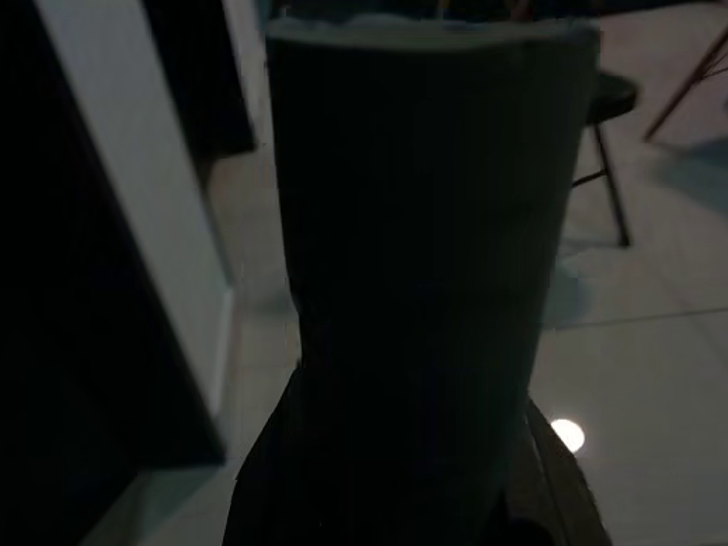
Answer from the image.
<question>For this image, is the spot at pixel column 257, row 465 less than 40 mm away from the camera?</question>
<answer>no</answer>
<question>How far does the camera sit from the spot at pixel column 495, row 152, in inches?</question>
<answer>2.5 in</answer>
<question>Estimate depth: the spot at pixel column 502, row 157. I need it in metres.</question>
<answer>0.063 m</answer>
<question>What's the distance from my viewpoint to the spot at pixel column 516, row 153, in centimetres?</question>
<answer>6.4 cm</answer>
